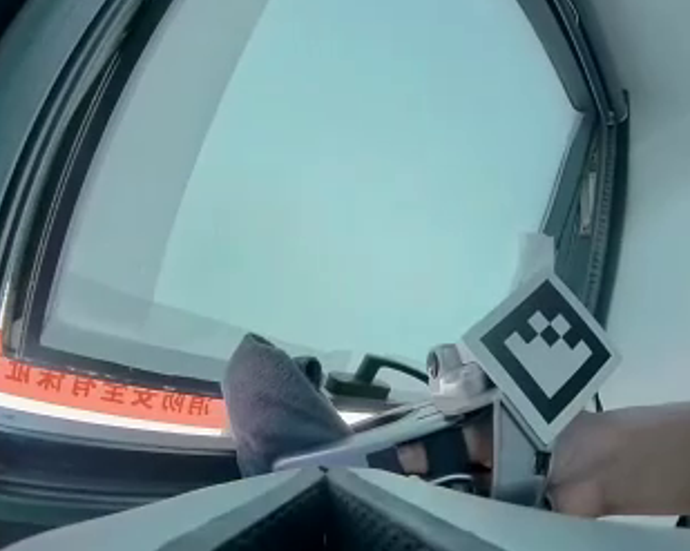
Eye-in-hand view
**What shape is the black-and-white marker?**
Square, turned like a diamond

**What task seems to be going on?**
Someone seems to be wiping a window with a grey cloth.

**What is the depth value of the cloth seen at 269,404 (mm)? Reply in plain English.**
187 millimeters from the camera.

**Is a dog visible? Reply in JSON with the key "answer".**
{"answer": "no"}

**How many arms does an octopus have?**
Eight arms

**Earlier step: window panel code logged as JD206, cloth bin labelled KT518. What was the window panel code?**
JD206

**Tell me the distance from the viewpoint to the spot at pixel 112,70. In mm, please. Reply in plain English.**
Its depth is about 200 millimeters.

